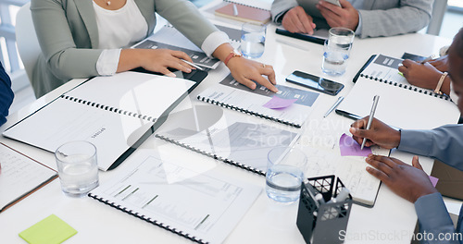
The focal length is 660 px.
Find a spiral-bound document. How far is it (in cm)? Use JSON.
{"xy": [103, 115], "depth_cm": 145.8}
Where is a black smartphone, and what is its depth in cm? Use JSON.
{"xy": [315, 82], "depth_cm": 166.6}
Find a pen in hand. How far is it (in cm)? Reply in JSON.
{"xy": [370, 117], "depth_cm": 141.2}
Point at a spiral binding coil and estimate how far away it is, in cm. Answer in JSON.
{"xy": [212, 155], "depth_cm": 135.9}
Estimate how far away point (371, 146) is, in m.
1.417
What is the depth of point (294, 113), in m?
1.514
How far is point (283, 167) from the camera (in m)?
1.290
